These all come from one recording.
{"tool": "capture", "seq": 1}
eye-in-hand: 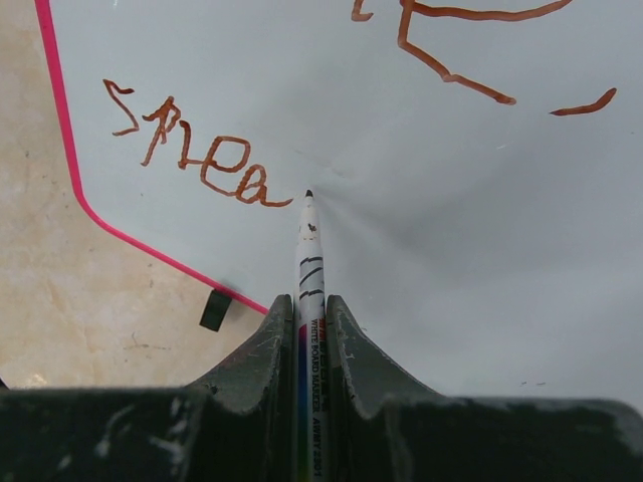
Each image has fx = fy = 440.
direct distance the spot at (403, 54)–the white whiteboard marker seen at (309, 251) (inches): 2.8
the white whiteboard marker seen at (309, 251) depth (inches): 5.9
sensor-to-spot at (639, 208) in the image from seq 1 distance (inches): 5.6
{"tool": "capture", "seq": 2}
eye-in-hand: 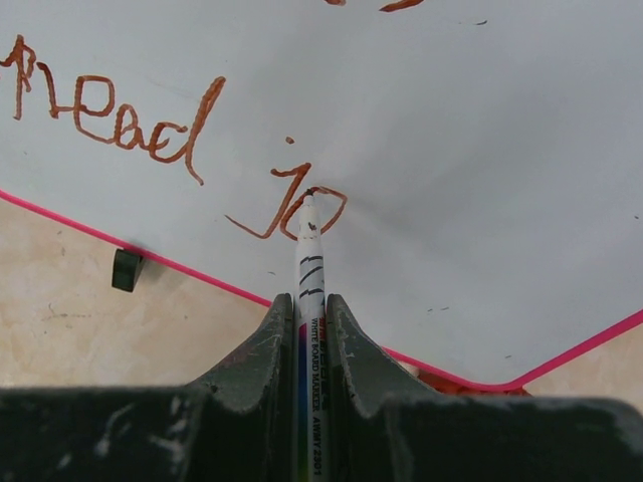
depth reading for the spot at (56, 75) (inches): 7.1
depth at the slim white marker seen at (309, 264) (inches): 5.8
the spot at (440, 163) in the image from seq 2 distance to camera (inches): 6.5
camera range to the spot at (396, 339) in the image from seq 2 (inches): 10.2
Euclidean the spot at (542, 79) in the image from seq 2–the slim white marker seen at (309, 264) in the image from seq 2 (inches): 3.7
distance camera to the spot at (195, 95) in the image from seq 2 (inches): 6.7
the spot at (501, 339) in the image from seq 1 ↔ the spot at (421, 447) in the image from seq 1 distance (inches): 7.8
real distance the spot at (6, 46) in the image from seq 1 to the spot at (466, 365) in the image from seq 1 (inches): 14.1
